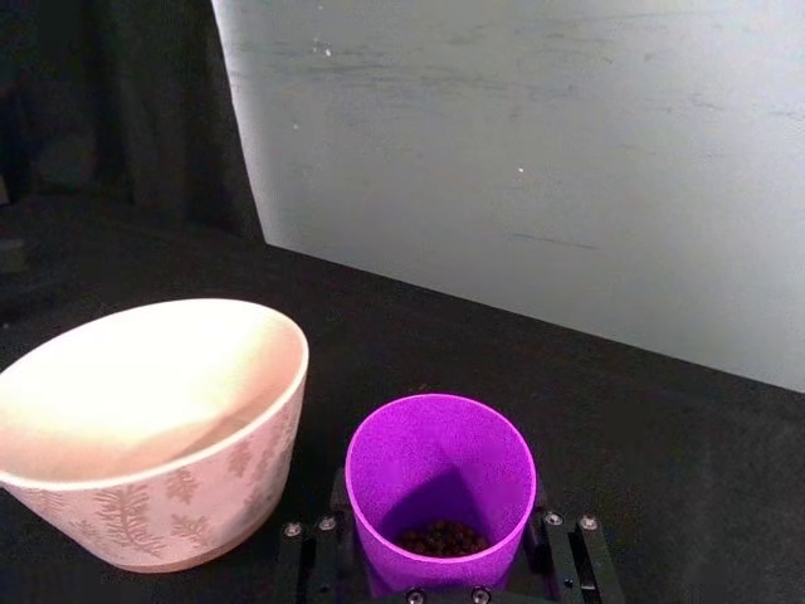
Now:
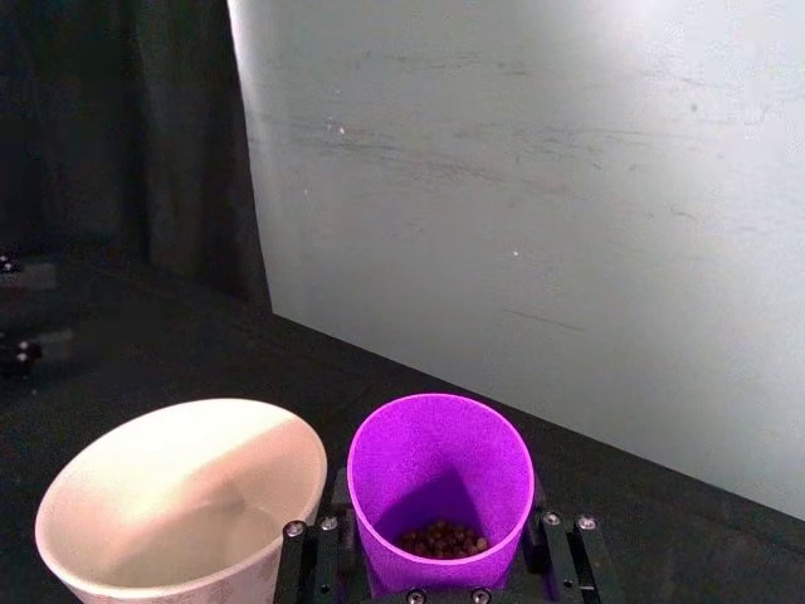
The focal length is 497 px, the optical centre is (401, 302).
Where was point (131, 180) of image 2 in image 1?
[107, 120]
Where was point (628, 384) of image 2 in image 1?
[646, 302]
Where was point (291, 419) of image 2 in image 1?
[272, 316]
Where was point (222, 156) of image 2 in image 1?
[201, 89]
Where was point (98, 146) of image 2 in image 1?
[66, 82]
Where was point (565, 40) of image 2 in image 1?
out of view
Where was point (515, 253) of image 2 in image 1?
[518, 170]
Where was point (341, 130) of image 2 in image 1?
[327, 52]
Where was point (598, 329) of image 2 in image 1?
[612, 245]
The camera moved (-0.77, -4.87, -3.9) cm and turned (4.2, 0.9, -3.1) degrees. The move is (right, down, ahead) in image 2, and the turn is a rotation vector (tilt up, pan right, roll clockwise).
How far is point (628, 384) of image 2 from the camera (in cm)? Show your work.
Same point in image 1: (646, 302)
Lens distortion: small
Without the rotation = (646, 302) rotated by (-4.2, -0.9, 3.1) degrees = (636, 351)
Disparity in y = 351 − 384 = -33 px
Pixels from centre = 351 − 302 = 49 px
Depth = (focal length × move down − pixels from centre × move ahead) ÷ disparity = (497 × (-4.87) − 49 × (-3.9)) ÷ (-33) = (-2420.39 − (-191.1)) ÷ (-33) = -2229.29 ÷ (-33) = 67.6 cm
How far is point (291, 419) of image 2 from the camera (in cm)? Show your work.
Same point in image 1: (272, 316)
Lens distortion: small
Without the rotation = (272, 316) rotated by (-4.2, -0.9, 3.1) degrees = (261, 345)
Disparity in y = 345 − 419 = -74 px
Pixels from centre = 345 − 302 = 43 px
Depth = (focal length × move down − pixels from centre × move ahead) ÷ disparity = (497 × (-4.87) − 43 × (-3.9)) ÷ (-74) = (-2420.39 − (-167.7)) ÷ (-74) = -2252.69 ÷ (-74) = 30.4 cm
